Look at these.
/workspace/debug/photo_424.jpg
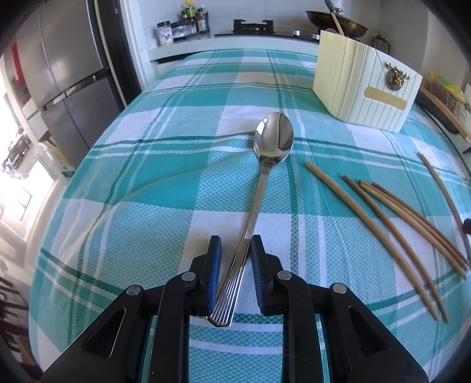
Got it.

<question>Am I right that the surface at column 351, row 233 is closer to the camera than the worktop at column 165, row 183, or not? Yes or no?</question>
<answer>Yes.</answer>
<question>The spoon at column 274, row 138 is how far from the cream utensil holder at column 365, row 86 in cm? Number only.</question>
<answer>16.3</answer>
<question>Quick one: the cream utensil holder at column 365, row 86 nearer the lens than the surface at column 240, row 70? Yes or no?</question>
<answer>Yes.</answer>
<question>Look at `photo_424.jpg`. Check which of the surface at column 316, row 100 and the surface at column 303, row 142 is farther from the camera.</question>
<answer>surface at column 316, row 100</answer>
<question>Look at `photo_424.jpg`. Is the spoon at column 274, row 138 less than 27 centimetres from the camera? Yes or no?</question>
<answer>Yes.</answer>
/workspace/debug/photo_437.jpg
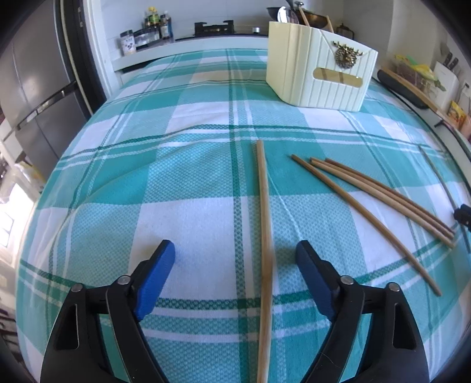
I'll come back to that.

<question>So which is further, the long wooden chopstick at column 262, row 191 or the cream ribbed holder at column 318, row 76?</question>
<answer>cream ribbed holder</answer>
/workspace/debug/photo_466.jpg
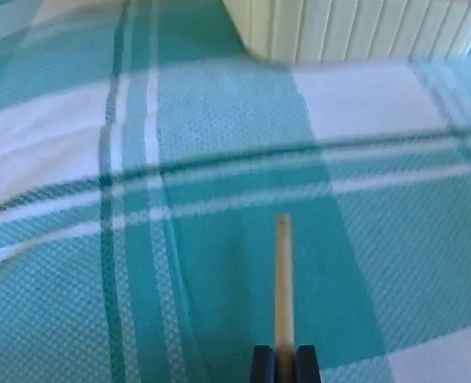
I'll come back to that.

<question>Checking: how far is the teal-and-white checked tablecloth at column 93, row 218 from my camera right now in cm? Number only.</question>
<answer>16.2</answer>
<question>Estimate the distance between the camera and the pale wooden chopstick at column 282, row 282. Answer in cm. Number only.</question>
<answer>13.3</answer>
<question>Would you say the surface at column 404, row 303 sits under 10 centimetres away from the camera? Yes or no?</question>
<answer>No.</answer>
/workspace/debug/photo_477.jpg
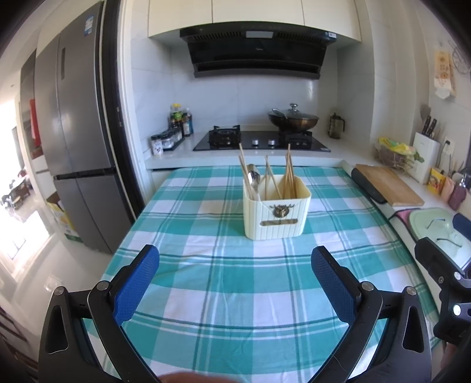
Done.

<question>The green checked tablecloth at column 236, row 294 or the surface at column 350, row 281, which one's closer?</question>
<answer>surface at column 350, row 281</answer>
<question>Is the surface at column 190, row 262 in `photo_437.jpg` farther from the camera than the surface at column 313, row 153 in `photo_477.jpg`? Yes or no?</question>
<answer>No.</answer>
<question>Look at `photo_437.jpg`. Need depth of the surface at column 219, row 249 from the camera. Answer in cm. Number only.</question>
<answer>12.0</answer>
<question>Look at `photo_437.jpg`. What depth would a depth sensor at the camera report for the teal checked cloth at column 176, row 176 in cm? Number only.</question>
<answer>15.8</answer>
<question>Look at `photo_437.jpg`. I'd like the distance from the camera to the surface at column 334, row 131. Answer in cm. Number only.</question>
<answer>20.2</answer>
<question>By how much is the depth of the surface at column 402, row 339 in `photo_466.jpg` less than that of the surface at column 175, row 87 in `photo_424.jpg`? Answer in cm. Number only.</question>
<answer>17.8</answer>
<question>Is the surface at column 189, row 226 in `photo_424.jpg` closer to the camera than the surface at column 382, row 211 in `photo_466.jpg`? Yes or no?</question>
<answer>Yes.</answer>
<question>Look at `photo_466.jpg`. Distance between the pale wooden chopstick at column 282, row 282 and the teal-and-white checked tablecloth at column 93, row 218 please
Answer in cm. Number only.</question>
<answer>8.6</answer>
